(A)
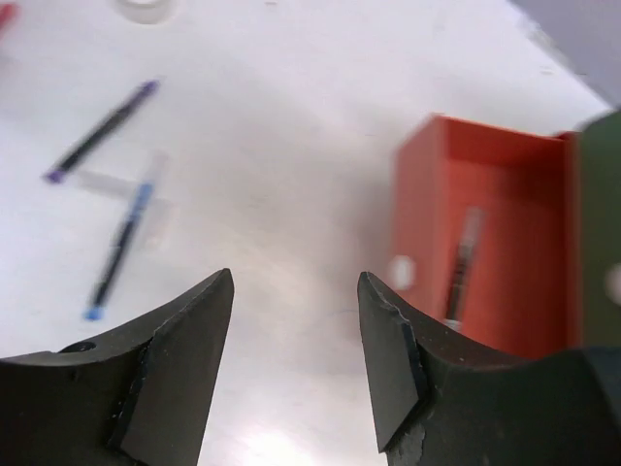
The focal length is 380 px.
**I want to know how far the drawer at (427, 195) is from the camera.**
~21.8 cm.

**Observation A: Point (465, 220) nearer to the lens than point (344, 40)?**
Yes.

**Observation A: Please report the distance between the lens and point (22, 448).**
~4.7 cm.

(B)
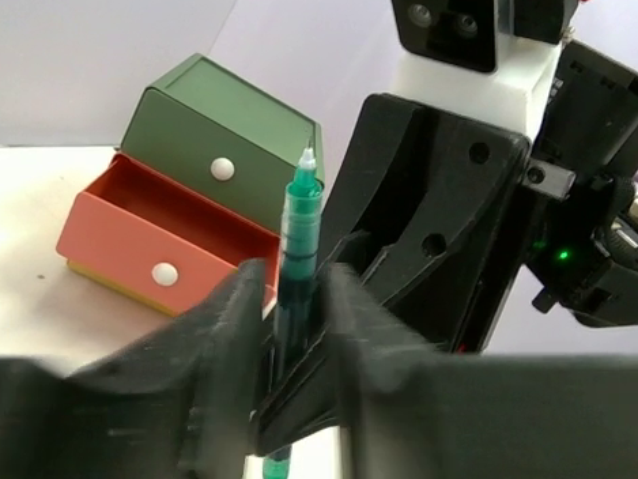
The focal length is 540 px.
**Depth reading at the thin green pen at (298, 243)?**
~13.7 cm.

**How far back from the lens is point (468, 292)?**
~18.7 cm.

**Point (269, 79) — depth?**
~88.7 cm.

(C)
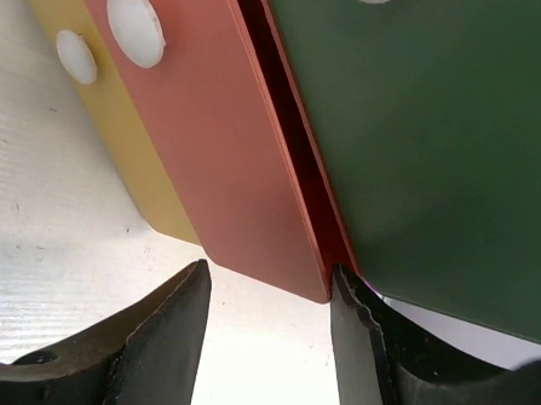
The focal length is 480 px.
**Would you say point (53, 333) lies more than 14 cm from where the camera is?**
Yes.

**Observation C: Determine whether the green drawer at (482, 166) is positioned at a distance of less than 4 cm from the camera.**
No.

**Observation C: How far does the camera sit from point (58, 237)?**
~22.9 cm.

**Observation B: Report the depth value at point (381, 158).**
~18.7 cm.

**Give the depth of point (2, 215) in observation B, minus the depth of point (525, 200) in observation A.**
27.3 cm.

